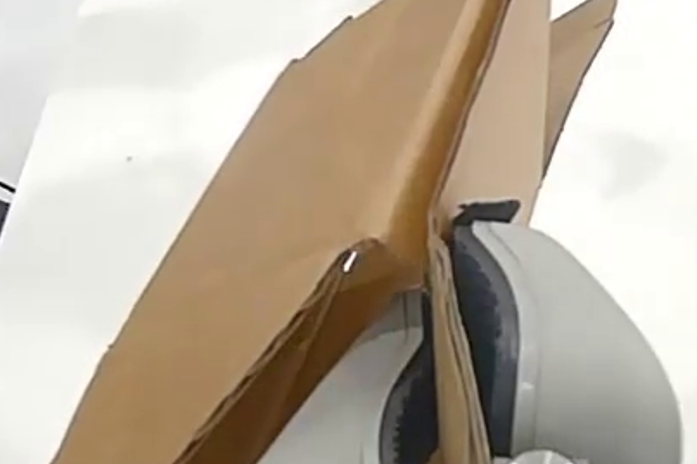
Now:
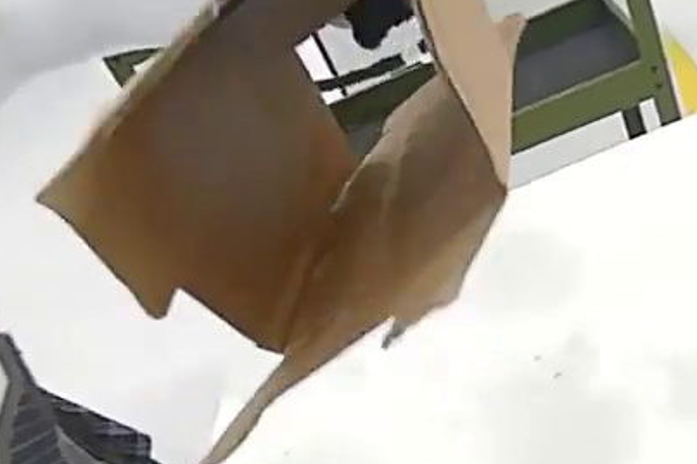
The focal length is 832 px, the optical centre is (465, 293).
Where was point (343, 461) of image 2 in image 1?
[201, 175]
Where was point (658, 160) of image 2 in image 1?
out of view
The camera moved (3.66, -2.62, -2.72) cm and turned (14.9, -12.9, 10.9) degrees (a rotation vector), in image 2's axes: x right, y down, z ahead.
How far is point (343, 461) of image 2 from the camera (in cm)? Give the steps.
Match in image 1: (201, 175)
Lens distortion: small
With the camera's turn undone = (201, 175) rotated by (-14.9, 12.9, -10.9) degrees = (399, 425)
Parallax in x = 399 - 343 = 56 px
Pixels from centre = 399 - 465 = -66 px
Depth = (focal length * move right - pixels from centre * move ahead) / parallax = (832 * 3.66 - (-66) * (-2.72)) / 56 = (3045.12 - 179.52) / 56 = 2865.6 / 56 = 51.2 cm
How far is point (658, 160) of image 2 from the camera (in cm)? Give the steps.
Match in image 1: out of view, so can't triangulate
Depth by eye ~ 60.2 cm
